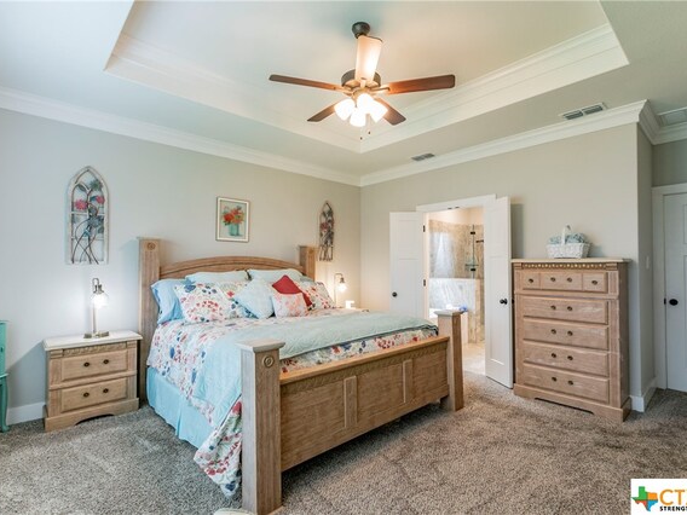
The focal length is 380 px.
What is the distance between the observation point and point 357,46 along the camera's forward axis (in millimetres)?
2540

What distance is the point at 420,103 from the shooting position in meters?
3.65

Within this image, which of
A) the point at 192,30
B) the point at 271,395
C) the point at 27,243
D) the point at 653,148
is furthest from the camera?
the point at 653,148

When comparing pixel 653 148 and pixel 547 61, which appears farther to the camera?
pixel 653 148

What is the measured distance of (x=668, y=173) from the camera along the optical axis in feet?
12.0

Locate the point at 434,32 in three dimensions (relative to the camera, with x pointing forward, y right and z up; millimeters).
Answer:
(2557, 625, 1544)

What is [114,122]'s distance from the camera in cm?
350

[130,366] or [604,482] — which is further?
[130,366]

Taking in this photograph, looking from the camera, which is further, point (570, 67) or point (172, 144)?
point (172, 144)

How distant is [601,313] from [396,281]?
2381mm

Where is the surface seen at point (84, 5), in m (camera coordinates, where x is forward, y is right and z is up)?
(2.09, -1.42, 1.38)

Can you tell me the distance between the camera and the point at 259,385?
6.21ft

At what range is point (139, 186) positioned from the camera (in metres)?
3.67

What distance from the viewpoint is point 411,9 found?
234 cm

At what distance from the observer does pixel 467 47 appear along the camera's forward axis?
108 inches

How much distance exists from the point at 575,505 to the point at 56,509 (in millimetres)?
2681

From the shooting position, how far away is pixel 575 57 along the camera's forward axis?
8.91 ft

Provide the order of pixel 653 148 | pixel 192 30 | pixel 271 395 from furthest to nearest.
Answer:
pixel 653 148 > pixel 192 30 > pixel 271 395

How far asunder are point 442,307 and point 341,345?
4008mm

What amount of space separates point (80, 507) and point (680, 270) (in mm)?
5076

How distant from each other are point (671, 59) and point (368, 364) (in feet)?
9.44

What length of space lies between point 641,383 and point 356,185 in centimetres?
407

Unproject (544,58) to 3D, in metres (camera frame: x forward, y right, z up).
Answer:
(2.84, 1.54, 1.52)
